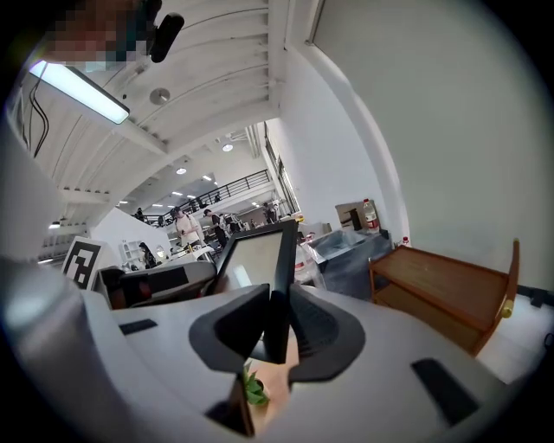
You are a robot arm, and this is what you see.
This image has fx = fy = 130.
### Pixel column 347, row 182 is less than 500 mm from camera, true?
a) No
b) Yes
a) No

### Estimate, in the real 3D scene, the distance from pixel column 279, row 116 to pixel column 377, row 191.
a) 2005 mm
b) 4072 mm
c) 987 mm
a) 2005 mm

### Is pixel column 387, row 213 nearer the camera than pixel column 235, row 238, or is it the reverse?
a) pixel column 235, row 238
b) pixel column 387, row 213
a) pixel column 235, row 238

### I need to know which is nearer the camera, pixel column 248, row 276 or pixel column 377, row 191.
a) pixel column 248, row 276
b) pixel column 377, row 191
a) pixel column 248, row 276

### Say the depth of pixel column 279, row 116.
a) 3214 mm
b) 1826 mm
b) 1826 mm

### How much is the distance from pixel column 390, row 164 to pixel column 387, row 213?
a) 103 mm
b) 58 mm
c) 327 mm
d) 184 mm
c) 327 mm

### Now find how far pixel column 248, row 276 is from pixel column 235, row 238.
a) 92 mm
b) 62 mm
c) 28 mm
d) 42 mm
b) 62 mm

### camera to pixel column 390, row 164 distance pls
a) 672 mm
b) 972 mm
a) 672 mm

